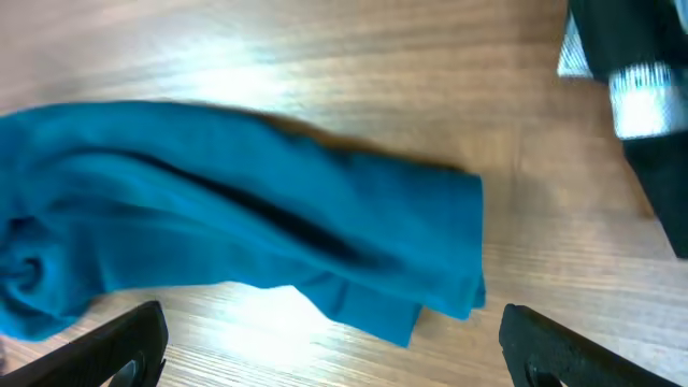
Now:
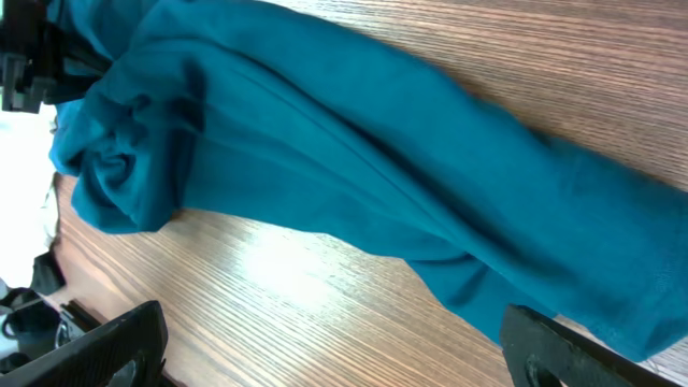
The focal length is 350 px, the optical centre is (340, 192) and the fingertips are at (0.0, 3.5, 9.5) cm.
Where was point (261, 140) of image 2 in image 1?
[149, 210]
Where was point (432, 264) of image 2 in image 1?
[311, 284]
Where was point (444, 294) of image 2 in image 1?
[325, 306]
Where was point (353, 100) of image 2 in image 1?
[209, 161]
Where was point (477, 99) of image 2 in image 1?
[294, 136]
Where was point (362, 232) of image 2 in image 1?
[253, 271]
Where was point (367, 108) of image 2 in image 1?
[221, 164]
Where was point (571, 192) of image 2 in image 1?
[376, 192]
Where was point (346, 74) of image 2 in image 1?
[198, 142]
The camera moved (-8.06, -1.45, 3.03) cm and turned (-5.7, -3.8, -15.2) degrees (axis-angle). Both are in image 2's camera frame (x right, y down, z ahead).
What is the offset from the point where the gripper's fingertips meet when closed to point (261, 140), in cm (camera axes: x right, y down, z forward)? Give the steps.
In image 1: (149, 210)
Lens distortion: small
Without the rotation = (149, 210) rotated by (5.7, 3.8, 15.2) degrees = (183, 129)
Disparity in x = 183 - 261 = -78 px
Pixels from centre = 183 - 340 = -157 px
Depth = (focal length × move right - pixels from centre × move ahead) / disparity = (350 × (-8.06) - (-157) × 3.03) / (-78) = (-2821 - (-475.71)) / (-78) = -2345.29 / (-78) = 30.1 cm
Right of the camera = (x - centre x) × depth / focal length = (261 - 340) × 30.1 / 350 = -6.8 cm
Down from the camera = (y - centre y) × depth / focal length = (140 - 192) × 30.1 / 350 = -4.5 cm
From the fingertips = (right, down, depth) - fingertips = (-6.8, -4.5, 30.1) - (0.0, 3.5, 9.5) = (-6.8, -8.0, 20.6) cm
Between the fingers? no
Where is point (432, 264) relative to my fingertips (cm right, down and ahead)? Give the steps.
In image 1: (311, 284)
Lens distortion: small
Without the rotation = (311, 284) rotated by (5.7, 3.8, 15.2) degrees = (316, 240)
Disparity in x = 316 - 432 = -116 px
Pixels from centre = 316 - 340 = -24 px
Depth = (focal length × move right - pixels from centre × move ahead) / disparity = (350 × (-8.06) - (-24) × 3.03) / (-116) = (-2821 - (-72.72)) / (-116) = -2748.28 / (-116) = 23.7 cm
Right of the camera = (x - centre x) × depth / focal length = (432 - 340) × 23.7 / 350 = 6.2 cm
Down from the camera = (y - centre y) × depth / focal length = (264 - 192) × 23.7 / 350 = 4.9 cm
From the fingertips = (right, down, depth) - fingertips = (6.2, 4.9, 23.7) - (0.0, 3.5, 9.5) = (6.2, 1.4, 14.2) cm
Between the fingers? no
